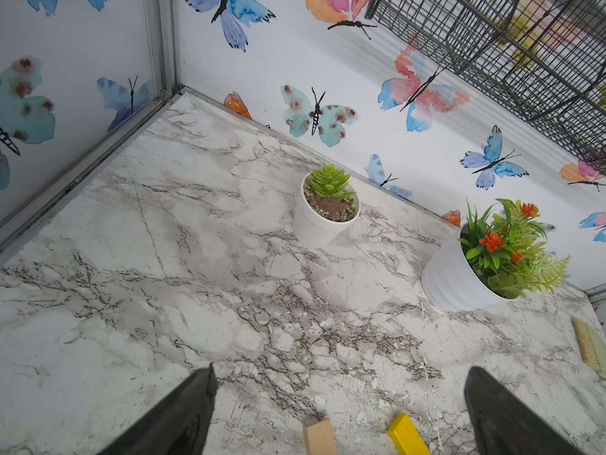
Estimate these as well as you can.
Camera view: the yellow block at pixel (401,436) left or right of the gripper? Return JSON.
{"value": "right"}
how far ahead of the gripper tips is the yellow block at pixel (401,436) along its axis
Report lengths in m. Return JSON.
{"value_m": 0.112}
